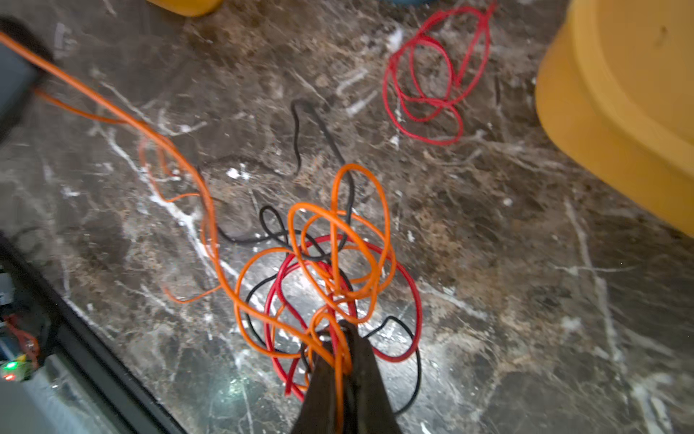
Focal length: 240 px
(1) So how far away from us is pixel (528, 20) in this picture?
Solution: 132 mm
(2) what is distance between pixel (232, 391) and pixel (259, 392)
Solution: 27 mm
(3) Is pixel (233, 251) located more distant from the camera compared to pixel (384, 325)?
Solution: yes
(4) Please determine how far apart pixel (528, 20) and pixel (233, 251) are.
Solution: 239 mm
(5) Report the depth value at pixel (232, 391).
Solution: 201 mm
